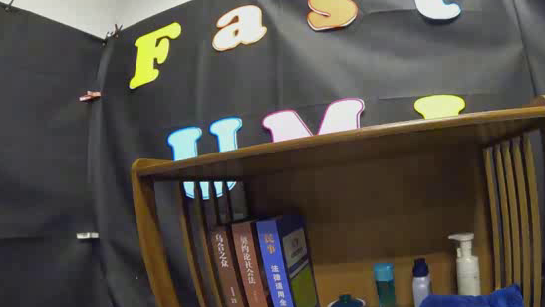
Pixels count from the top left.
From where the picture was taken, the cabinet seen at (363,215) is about 662 mm away.
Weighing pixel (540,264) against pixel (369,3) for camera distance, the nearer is pixel (540,264).
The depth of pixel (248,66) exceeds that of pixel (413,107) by 242 mm.
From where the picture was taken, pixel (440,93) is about 973 mm away.
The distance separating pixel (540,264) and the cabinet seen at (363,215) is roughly 392 mm.
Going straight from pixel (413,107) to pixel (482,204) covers 528 mm.
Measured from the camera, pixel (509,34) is 909 mm away.
